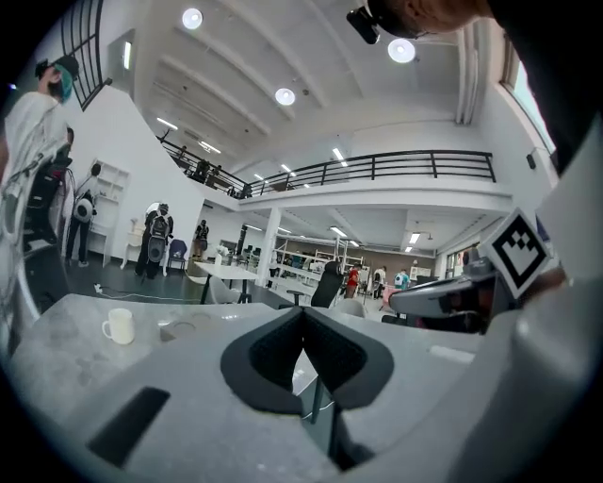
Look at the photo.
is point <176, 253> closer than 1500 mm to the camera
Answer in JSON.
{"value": false}

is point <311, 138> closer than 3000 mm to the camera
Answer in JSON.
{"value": false}

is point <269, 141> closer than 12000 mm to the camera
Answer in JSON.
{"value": true}

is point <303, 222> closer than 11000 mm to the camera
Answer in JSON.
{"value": true}

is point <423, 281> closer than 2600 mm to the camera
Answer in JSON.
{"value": true}

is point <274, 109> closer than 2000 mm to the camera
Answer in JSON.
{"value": false}

